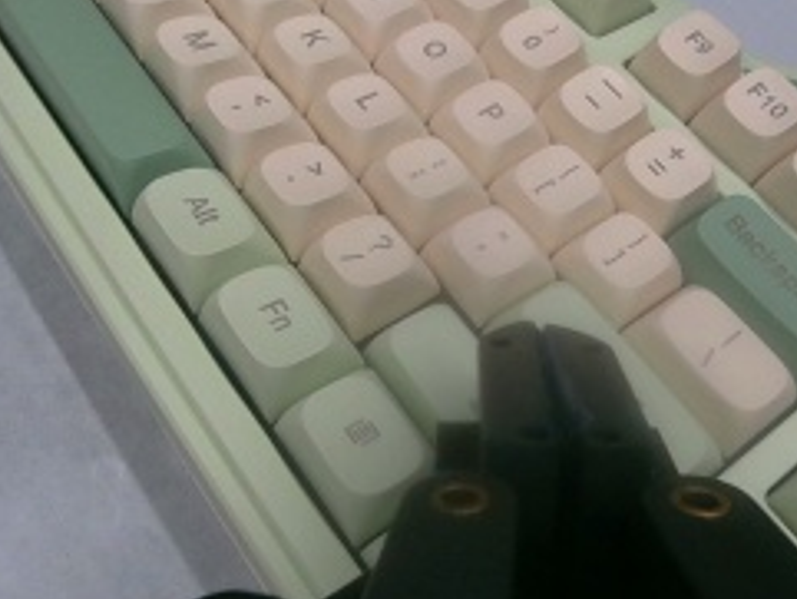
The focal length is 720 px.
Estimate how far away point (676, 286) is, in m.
0.127
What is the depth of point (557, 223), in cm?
12.8
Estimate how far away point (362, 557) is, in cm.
10.4
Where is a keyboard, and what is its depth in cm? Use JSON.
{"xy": [348, 163], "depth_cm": 13.1}
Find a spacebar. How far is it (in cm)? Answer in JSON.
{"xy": [100, 94], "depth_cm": 12.6}
